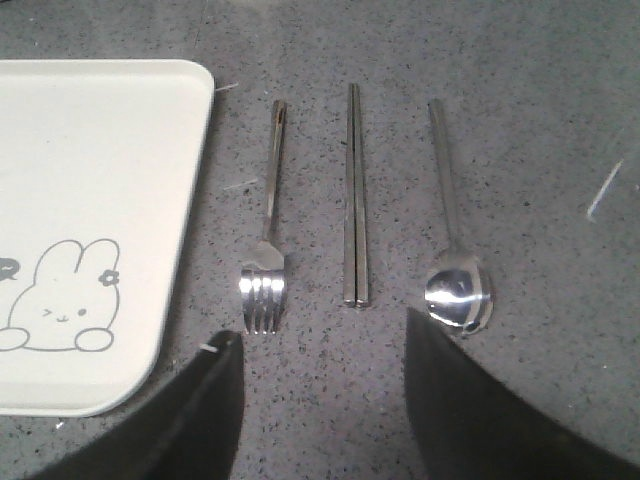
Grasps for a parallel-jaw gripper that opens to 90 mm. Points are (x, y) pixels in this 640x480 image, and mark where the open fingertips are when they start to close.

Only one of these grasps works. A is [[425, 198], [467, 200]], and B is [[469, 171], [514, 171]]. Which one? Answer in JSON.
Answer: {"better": "A", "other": "misses"}

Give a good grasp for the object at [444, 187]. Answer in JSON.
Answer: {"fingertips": [[422, 184], [467, 183]]}

